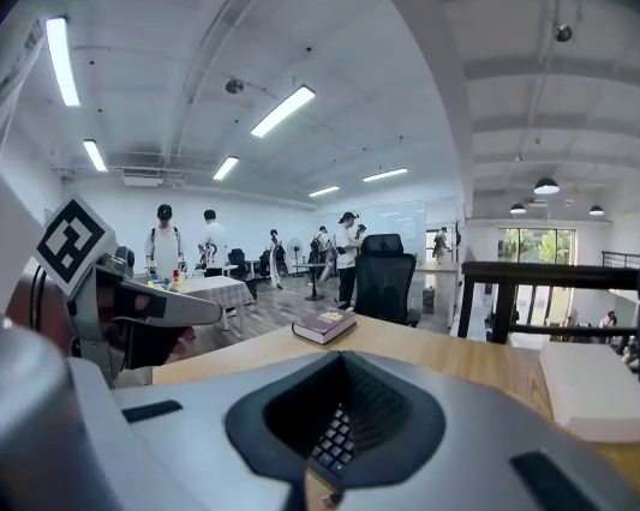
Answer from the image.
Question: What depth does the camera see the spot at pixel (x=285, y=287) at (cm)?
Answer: Measured from the camera, the spot at pixel (x=285, y=287) is 475 cm away.

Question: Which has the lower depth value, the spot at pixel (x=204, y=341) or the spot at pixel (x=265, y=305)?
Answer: In the depth comparison of the spot at pixel (x=204, y=341) and the spot at pixel (x=265, y=305), the closer one is the spot at pixel (x=204, y=341).

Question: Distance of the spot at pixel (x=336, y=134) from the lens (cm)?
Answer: The photo places the spot at pixel (x=336, y=134) at a depth of 367 cm.

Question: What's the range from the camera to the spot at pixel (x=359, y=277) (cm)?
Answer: In camera coordinates, the spot at pixel (x=359, y=277) has a depth of 148 cm.

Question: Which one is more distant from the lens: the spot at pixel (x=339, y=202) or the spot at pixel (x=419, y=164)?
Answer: For the spot at pixel (x=339, y=202) versus the spot at pixel (x=419, y=164), the deeper object is the spot at pixel (x=339, y=202).

